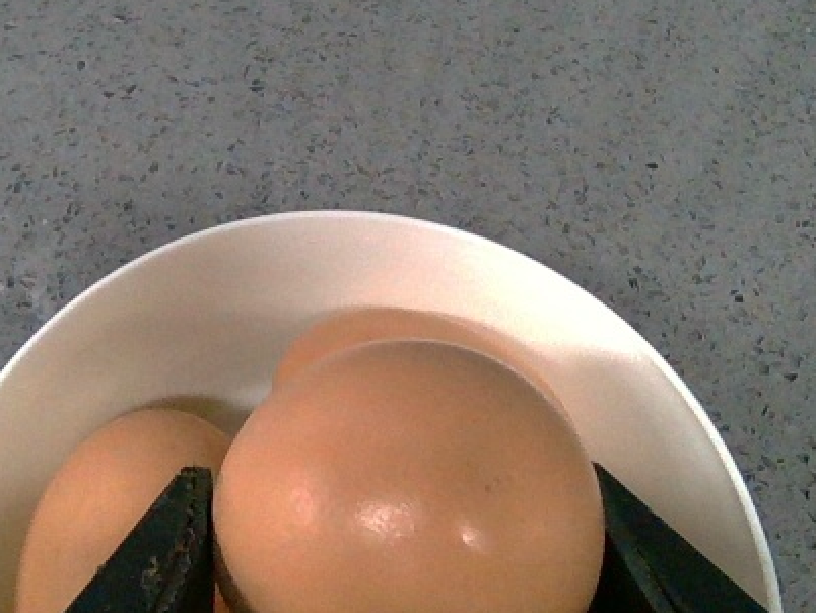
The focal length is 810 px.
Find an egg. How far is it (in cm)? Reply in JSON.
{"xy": [411, 502], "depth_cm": 7.6}
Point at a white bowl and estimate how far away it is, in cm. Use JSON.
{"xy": [193, 321], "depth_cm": 13.8}
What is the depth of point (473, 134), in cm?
21.4
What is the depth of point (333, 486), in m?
0.08
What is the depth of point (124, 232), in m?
0.20
